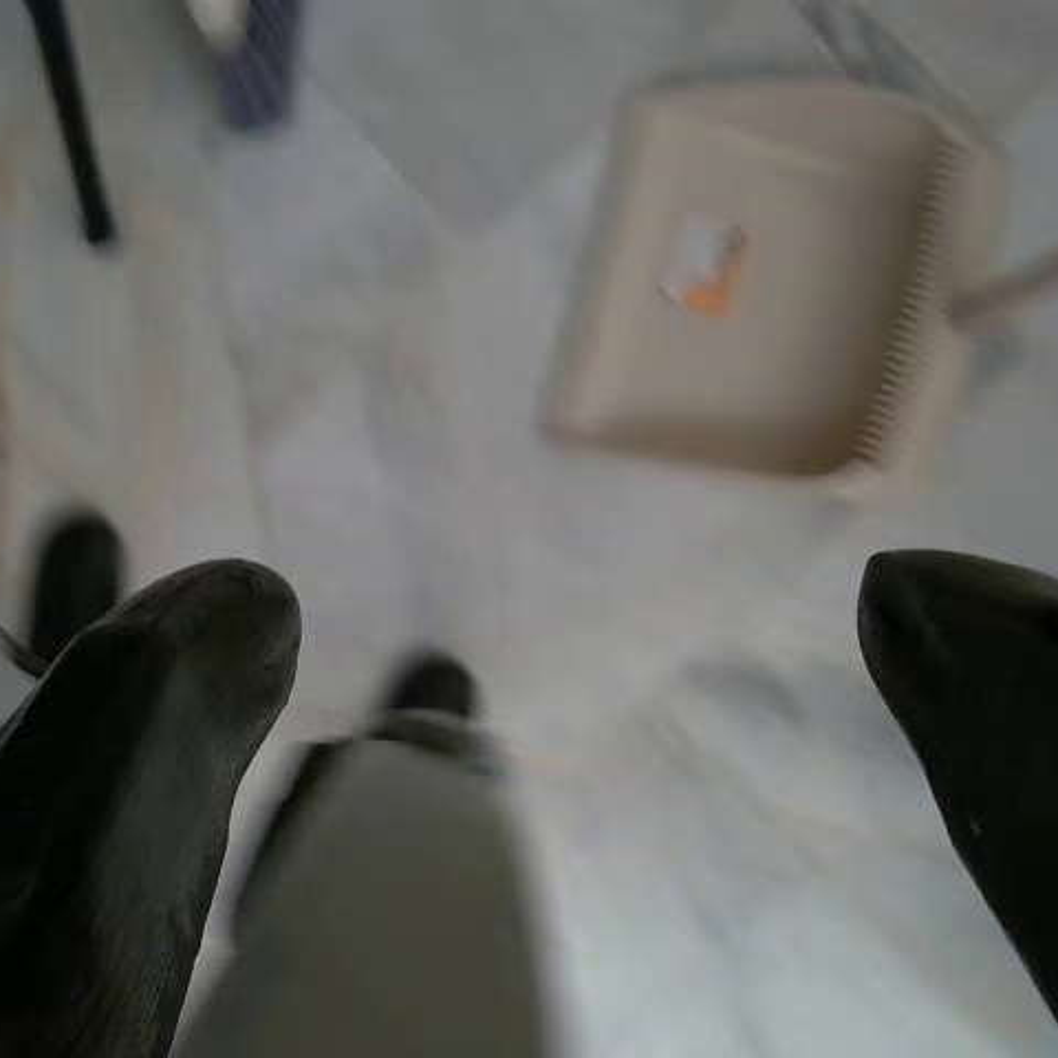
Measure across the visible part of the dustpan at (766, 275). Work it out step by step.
True span ≈ 23.6 cm
Opposite edges: (590, 229), (944, 323)
Span in pixels = √((944 - 590)² + (323 - 229)²) = 366 px
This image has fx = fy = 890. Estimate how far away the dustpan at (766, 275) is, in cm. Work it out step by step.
Depth = focal length · true span / span in pixels = 890 · 23.6 / 366 = 57.4 cm
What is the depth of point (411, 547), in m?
0.643
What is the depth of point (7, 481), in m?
0.654
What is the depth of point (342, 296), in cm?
64.5
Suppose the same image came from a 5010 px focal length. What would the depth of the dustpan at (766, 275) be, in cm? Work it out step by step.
Depth = focal length · true span / span in pixels = 5010 · 23.6 / 366 = 323.0 cm
